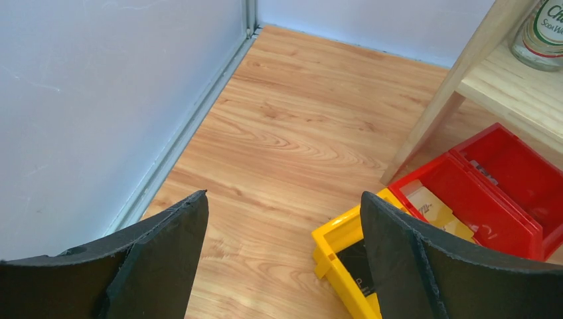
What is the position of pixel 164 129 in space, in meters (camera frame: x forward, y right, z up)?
(0.483, -0.206, 0.055)

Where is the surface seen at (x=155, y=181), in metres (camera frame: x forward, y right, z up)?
(0.444, -0.204, -0.030)

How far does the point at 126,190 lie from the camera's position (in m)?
0.43

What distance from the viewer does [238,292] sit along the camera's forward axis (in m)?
0.35

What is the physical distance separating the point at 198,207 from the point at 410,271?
0.09 m

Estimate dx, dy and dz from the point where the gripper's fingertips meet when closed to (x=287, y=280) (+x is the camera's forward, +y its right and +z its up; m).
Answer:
(0.216, 0.002, -0.133)

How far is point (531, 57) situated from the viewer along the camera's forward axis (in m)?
0.29

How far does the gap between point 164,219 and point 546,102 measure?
13.59 inches

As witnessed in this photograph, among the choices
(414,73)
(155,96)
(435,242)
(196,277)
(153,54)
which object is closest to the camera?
(435,242)

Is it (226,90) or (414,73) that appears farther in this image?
(414,73)

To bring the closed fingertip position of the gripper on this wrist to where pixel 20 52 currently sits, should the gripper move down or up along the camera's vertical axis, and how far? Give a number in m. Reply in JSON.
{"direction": "up", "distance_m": 0.111}

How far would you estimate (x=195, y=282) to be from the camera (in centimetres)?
35.6

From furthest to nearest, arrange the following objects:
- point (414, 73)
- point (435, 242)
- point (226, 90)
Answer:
point (414, 73)
point (226, 90)
point (435, 242)

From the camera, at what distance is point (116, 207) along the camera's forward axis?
416 millimetres

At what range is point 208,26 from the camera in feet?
1.75

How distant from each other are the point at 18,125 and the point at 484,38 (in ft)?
1.40

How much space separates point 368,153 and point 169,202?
0.33m

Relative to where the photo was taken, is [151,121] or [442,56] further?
[442,56]

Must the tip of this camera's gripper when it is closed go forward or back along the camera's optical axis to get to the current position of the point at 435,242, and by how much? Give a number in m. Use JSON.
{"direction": "back", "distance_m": 0.067}

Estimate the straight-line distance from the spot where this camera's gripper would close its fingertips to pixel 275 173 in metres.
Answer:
0.31

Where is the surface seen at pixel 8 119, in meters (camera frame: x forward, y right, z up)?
(0.249, -0.244, 0.037)

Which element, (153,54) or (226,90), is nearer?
(153,54)

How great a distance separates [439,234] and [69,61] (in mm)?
357

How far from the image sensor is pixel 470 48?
264mm

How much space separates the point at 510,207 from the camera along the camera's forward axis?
1.177 feet

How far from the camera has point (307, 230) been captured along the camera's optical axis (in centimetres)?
40.5

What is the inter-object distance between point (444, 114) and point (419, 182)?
129 mm
